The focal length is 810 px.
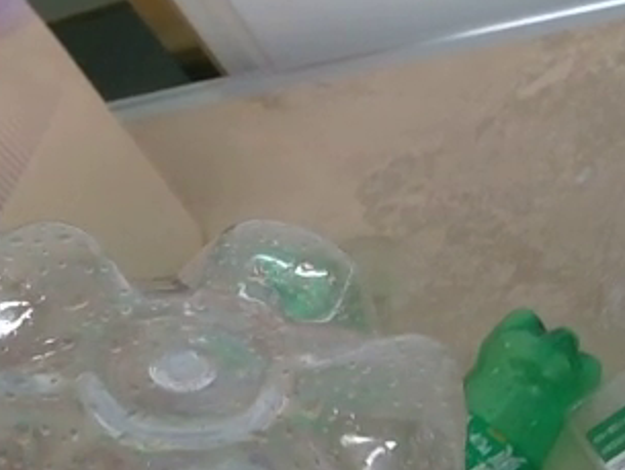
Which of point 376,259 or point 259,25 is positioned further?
point 259,25

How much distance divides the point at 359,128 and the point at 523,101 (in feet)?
0.471

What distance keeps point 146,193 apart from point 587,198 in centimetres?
32.2

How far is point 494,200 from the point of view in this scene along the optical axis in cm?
57.7

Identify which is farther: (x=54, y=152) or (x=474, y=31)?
(x=474, y=31)

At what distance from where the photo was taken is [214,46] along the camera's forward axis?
3.012 ft

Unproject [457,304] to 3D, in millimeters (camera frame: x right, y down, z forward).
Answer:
(96, 45, 540)

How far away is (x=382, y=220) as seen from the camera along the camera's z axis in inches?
24.35

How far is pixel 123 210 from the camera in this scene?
23.40 inches

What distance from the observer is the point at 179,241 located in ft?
2.155

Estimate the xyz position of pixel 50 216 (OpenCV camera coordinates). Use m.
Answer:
(-0.171, -0.012, 0.523)

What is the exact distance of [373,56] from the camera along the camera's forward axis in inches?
29.68

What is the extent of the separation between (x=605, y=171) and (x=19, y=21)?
402 millimetres

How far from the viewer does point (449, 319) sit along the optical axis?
21.09 inches

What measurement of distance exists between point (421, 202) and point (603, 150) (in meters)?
0.134

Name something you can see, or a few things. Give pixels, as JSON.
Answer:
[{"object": "clear bottle", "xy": [154, 466]}]

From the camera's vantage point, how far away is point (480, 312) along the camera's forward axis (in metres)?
0.528

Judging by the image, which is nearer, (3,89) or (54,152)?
(3,89)
